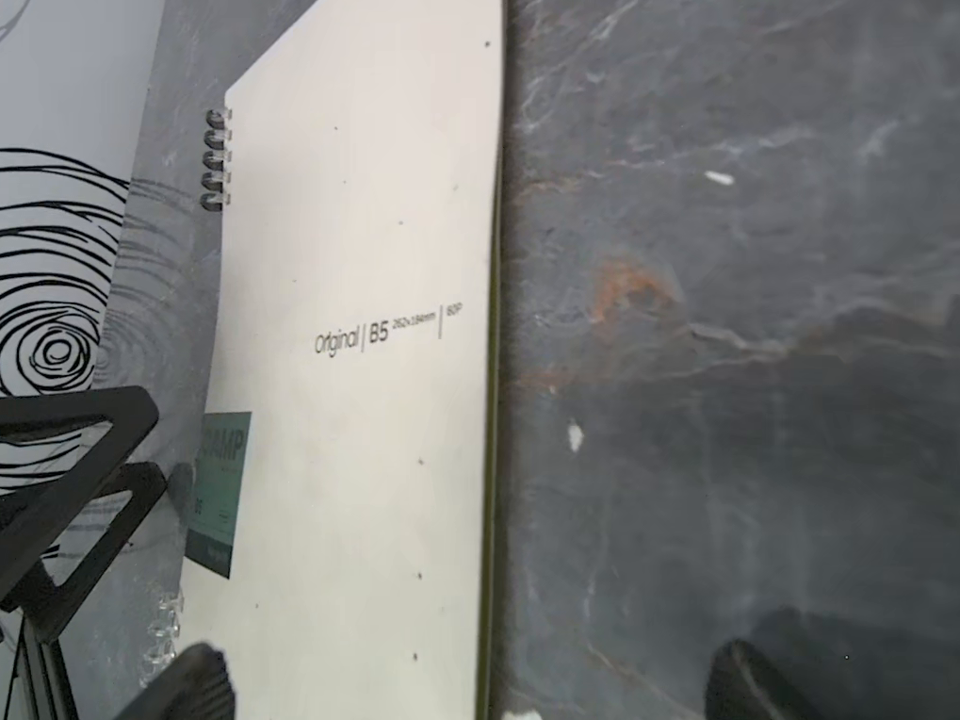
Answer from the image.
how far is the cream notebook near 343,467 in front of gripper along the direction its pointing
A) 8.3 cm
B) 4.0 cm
A
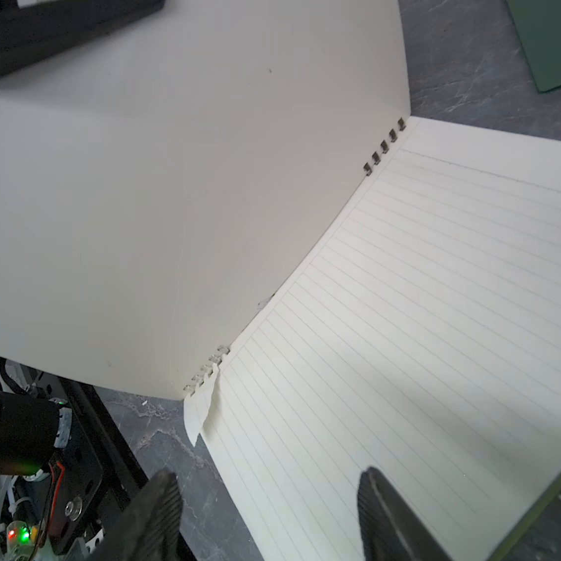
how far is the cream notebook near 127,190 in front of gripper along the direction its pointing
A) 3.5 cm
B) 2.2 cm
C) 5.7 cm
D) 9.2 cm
D
